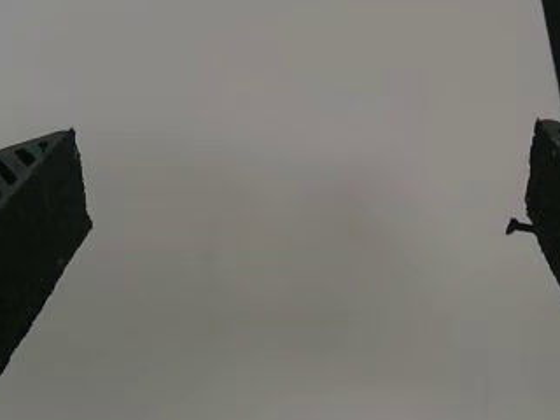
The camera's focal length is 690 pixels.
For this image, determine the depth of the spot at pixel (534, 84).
About 34.4 cm.

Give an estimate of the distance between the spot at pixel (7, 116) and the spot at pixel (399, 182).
About 20.2 cm.

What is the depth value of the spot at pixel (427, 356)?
About 27.6 cm.

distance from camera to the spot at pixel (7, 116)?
About 36.2 cm.

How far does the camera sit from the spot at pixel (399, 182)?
About 32.0 cm.

